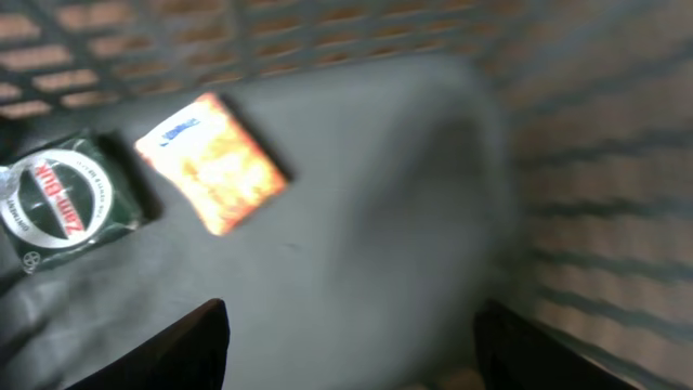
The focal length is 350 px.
Input: Suppose someone mistakenly exchanged the positions of the orange tissue pack and the white-green package. Would the orange tissue pack end up on the right or left of the white-green package from this camera's view?
Output: Left
Input: Which side edge, right or left, would the orange tissue pack leave the frame through if it took the shortest horizontal path out?
Output: Left
Input: If the photo were rotated a quarter turn clockwise, would the white-green package end up nearer the top or bottom?
Output: Top
Input: In OpenGL-style texture coordinates with v = 0 at the bottom of the image, which has the smaller v, the orange tissue pack or the white-green package?
Output: The white-green package
